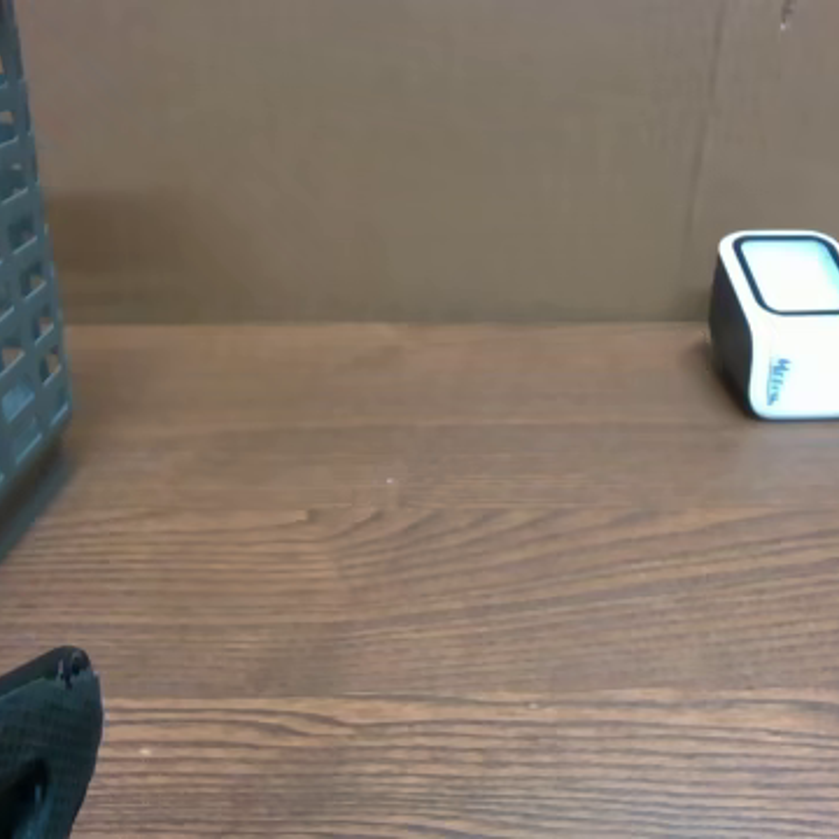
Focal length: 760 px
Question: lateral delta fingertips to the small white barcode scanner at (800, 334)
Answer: It comes to 19.2 centimetres right.

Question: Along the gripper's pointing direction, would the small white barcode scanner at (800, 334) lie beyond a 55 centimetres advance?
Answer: No.

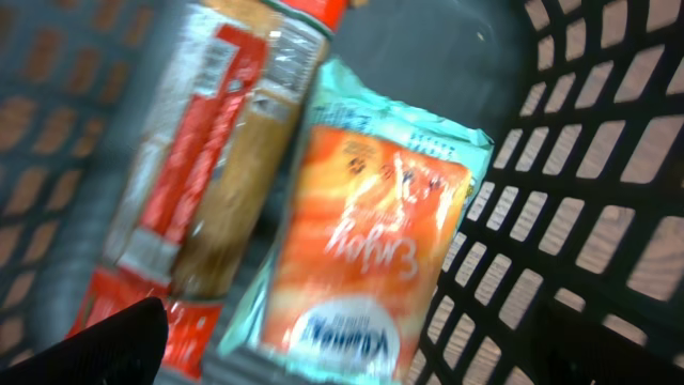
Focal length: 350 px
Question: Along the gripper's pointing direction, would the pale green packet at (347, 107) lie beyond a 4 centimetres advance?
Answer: Yes.

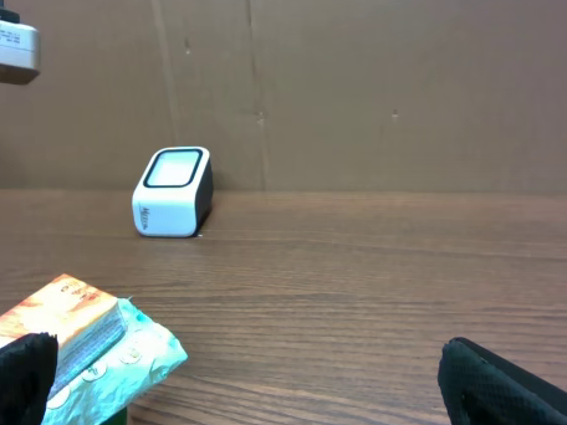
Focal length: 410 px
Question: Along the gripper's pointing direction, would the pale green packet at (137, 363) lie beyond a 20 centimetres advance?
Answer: No.

